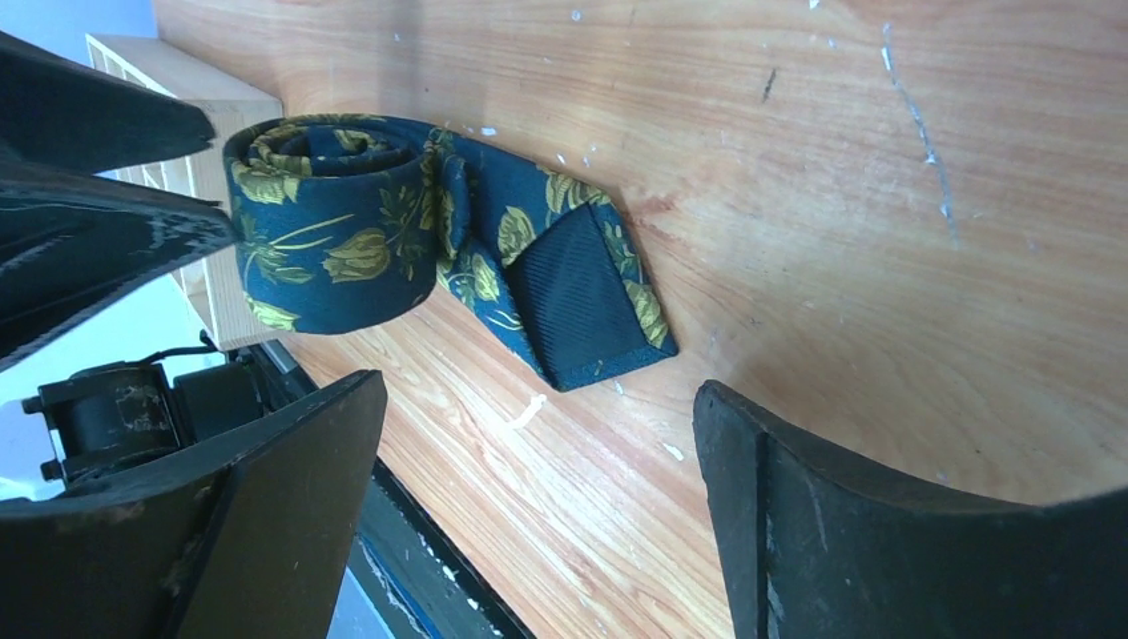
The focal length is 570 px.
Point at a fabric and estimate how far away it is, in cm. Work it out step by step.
Location: (386, 207)
Edge pixels: (231, 199), (653, 291)
Size in the image = sqrt((653 - 231)**2 + (291 - 199)**2) = 432 px
Actual size ~ 12.7 cm
Depth = focal length * actual size / size in the image = 570 * 12.7 / 432 = 16.8 cm
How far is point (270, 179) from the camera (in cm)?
16.1
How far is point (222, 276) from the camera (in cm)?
35.7
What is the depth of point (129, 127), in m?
0.192
